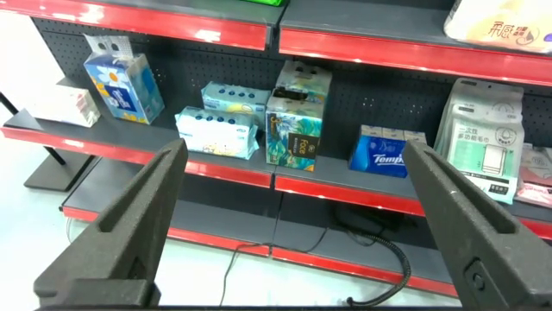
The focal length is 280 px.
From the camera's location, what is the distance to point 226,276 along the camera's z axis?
99.7 cm

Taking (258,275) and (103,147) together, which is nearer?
(103,147)

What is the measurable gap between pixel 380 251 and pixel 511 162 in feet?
1.541

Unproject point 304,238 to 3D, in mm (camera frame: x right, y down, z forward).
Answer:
(101, 269, 989)

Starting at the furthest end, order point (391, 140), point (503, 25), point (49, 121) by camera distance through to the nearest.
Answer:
point (49, 121), point (391, 140), point (503, 25)

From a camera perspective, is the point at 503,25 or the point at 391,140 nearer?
the point at 503,25

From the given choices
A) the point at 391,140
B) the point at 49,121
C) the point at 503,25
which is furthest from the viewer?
the point at 49,121

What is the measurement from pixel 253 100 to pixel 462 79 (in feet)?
1.837

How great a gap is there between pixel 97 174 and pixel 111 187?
9.2cm

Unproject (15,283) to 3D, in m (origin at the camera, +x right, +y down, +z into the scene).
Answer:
(-0.892, 0.416, 0.970)

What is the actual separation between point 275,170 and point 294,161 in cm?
5.5

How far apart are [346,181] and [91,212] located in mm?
906

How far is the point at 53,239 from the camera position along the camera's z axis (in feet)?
3.492

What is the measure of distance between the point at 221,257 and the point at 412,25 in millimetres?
918

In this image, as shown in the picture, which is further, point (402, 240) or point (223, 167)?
point (402, 240)

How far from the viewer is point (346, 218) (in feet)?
3.418

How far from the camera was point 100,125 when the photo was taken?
2.734ft

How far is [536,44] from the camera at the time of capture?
419 mm

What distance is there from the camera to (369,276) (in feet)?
3.174

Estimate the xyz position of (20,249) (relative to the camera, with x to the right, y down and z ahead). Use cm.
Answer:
(-94.5, 32.2, 104.5)

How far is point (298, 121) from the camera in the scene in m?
0.639

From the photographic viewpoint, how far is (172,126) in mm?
841

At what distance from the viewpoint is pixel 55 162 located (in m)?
1.262
